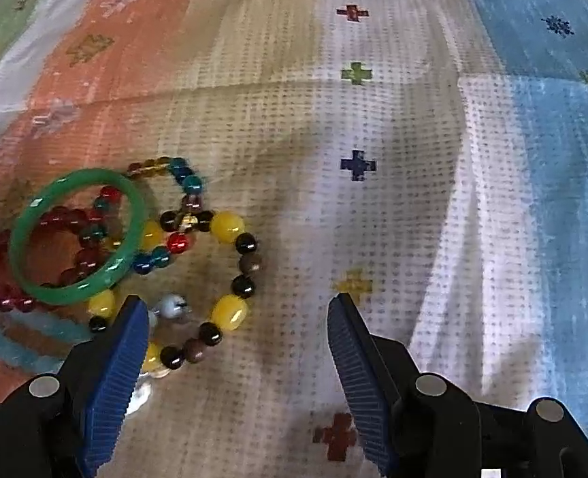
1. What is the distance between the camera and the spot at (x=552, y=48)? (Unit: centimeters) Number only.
20.2
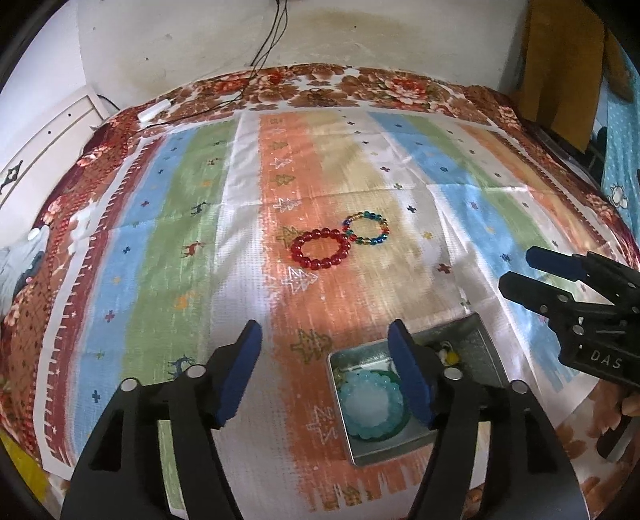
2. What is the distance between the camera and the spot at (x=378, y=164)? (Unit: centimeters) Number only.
44.5
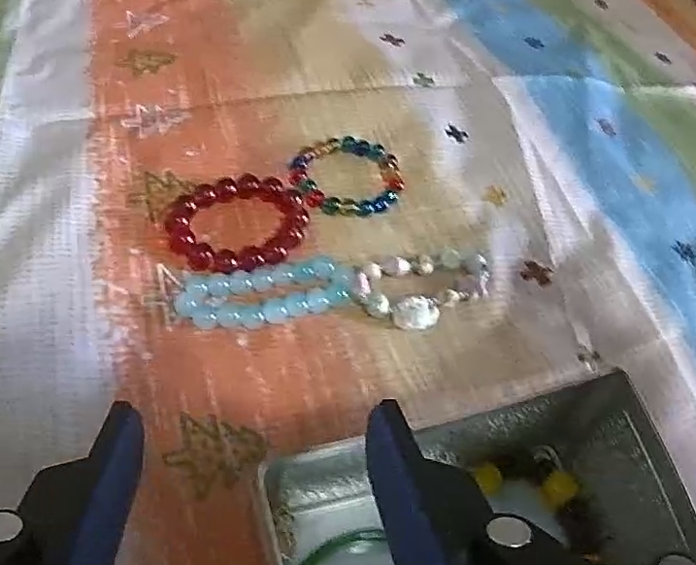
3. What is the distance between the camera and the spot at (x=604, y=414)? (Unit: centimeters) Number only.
21.7
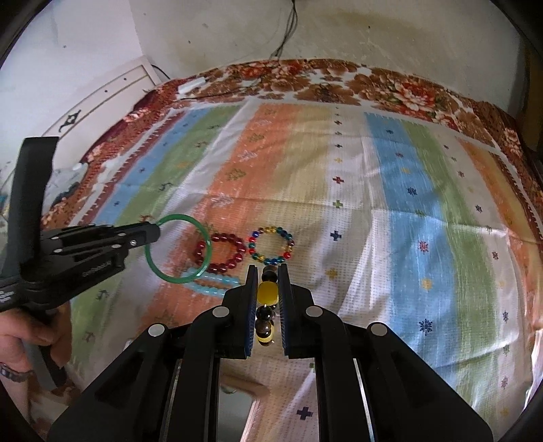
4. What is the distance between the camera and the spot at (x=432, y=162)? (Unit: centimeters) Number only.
36.5
